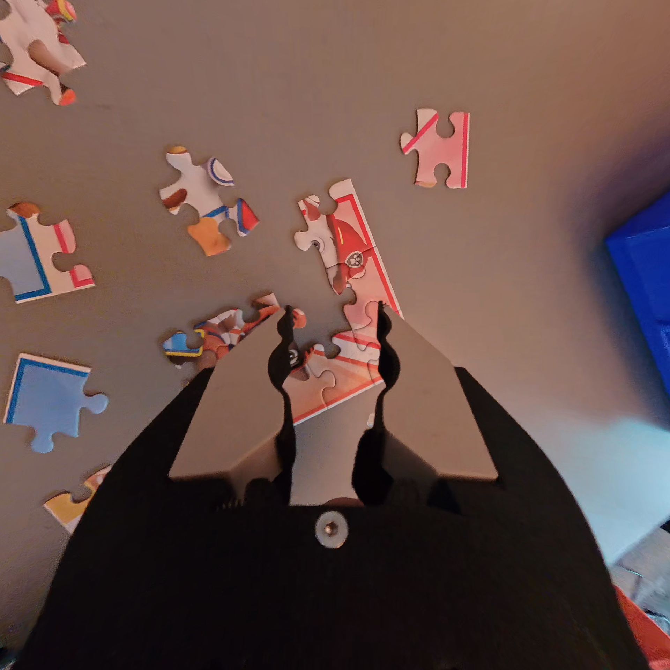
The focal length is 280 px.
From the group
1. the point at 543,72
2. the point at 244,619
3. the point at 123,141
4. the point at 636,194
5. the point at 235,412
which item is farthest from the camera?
the point at 636,194

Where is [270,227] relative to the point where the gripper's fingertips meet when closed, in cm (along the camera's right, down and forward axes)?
(-3.6, -4.4, 0.3)

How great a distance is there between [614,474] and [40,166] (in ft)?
1.369

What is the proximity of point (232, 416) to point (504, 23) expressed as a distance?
25.2 cm

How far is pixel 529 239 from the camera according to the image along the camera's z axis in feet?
0.601

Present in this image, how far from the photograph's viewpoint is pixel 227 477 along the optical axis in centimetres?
6.2

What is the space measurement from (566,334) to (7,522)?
1.170 feet

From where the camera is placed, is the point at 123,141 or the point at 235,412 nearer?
the point at 235,412

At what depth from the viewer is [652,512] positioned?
0.774 feet

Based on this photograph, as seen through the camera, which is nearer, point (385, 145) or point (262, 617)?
point (262, 617)

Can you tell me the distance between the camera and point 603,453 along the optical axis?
21.8cm

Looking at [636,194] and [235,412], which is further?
[636,194]

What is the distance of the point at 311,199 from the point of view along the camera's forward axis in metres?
0.157

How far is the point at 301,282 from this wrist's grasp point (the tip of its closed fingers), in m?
0.027

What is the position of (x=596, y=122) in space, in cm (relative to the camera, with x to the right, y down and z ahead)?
(16.7, -13.6, 18.0)

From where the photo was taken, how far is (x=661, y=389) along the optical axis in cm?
22.0

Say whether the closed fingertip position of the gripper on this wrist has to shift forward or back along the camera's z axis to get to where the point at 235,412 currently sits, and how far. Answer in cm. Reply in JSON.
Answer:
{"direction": "back", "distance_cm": 7.6}

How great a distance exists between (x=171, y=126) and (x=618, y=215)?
281 mm

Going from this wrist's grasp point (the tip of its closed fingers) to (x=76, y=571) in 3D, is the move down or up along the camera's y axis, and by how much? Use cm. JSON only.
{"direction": "down", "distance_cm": 5.5}

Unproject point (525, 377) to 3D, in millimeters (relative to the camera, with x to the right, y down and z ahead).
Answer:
(133, 29, 197)

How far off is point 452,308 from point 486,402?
11.2cm

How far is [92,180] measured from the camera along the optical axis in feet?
0.450

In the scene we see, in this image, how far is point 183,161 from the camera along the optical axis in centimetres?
14.3

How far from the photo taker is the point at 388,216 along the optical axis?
165 millimetres

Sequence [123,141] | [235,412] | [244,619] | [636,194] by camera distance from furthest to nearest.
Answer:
[636,194] > [123,141] > [235,412] > [244,619]

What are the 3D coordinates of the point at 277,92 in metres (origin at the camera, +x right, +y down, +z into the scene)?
(-0.030, -0.126, 0.146)
